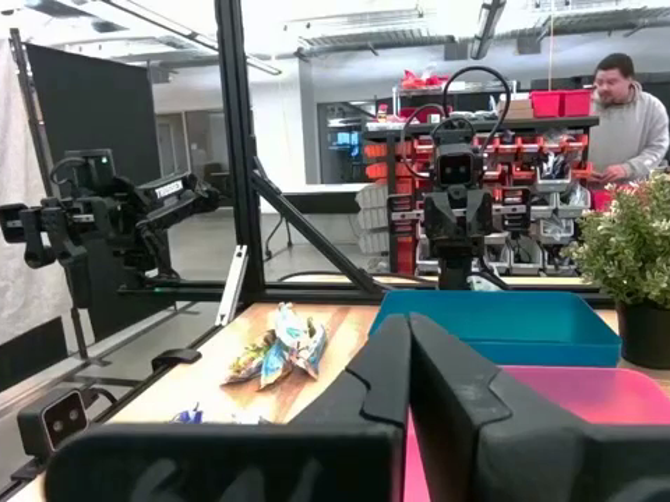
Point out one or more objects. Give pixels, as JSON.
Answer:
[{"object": "person", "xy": [627, 112]}]

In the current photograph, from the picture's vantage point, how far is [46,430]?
0.40 metres

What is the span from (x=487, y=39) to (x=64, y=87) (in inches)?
138.44

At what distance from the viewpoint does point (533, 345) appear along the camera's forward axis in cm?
41.9

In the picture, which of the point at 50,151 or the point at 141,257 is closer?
the point at 141,257

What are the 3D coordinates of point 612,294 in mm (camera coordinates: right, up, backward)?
(310, -49, -486)

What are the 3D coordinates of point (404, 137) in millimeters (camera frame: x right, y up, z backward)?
(364, 594, -2348)

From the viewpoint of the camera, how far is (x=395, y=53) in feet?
14.72

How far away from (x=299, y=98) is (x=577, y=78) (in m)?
2.67

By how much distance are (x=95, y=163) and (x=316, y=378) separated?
19.28 inches

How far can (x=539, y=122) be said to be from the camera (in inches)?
76.91

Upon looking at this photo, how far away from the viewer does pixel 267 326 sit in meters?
0.70

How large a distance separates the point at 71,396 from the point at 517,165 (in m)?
2.03

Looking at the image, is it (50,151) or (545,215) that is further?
(50,151)

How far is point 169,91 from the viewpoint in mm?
4711

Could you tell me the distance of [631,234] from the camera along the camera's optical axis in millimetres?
453

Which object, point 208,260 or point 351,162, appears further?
point 351,162

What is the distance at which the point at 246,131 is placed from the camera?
0.77m
